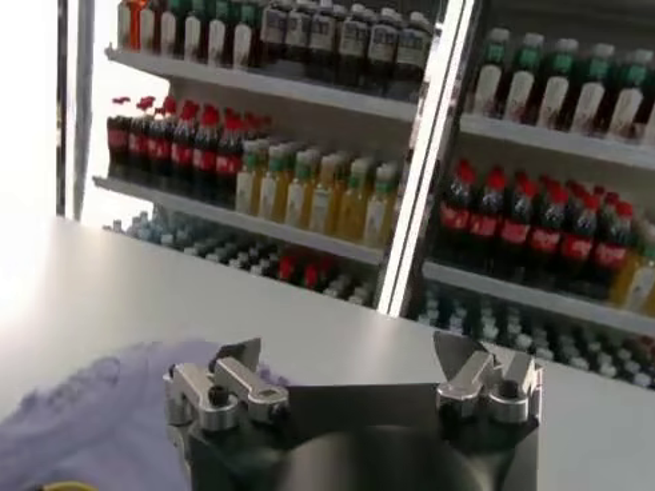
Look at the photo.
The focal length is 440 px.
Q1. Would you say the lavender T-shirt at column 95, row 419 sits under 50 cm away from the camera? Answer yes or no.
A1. yes

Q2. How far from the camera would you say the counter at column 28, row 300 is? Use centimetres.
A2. 47.1

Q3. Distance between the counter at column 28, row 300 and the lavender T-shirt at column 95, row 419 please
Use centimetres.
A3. 21.4

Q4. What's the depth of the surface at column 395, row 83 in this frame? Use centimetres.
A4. 108.0

